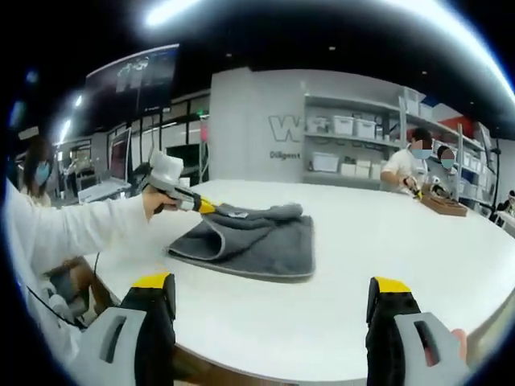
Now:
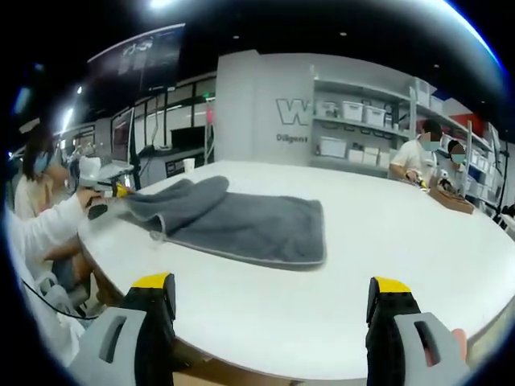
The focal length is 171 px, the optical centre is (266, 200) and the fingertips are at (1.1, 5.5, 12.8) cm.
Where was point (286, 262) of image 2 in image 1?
[276, 275]
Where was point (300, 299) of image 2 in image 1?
[290, 308]
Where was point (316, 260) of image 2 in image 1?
[305, 273]
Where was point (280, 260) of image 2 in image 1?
[271, 274]
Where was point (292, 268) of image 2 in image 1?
[282, 281]
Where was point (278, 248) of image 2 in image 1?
[268, 261]
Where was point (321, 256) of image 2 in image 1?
[310, 269]
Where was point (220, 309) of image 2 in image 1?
[215, 317]
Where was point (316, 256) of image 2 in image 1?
[305, 269]
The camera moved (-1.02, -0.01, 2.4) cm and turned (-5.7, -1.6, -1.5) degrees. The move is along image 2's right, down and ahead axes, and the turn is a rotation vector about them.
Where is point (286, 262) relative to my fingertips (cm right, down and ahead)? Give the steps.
Same point in image 1: (276, 275)
Lens distortion: small
Without the rotation = (276, 275) rotated by (5.7, 1.6, 1.5) degrees = (279, 256)
Shift in x = 279 - 286 = -7 px, too small to triangulate
Depth by eye ≈ 28.8 cm
Right of the camera ≈ 3.4 cm
Down from the camera ≈ 11.1 cm
Offset = (right, down, depth) - fingertips = (3.4, 11.1, 28.8) - (1.1, 5.5, 12.8) = (2.3, 5.6, 16.0) cm
Would closing now pinch that exact spot? no
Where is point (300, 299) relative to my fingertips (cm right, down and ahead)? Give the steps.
Same point in image 1: (290, 308)
Lens distortion: too large to triangulate
Depth by eye ≈ 22.1 cm
Right of the camera ≈ 5.1 cm
Down from the camera ≈ 14.9 cm
Offset = (right, down, depth) - fingertips = (5.1, 14.9, 22.1) - (1.1, 5.5, 12.8) = (4.0, 9.4, 9.3) cm
Would closing now pinch that exact spot? no
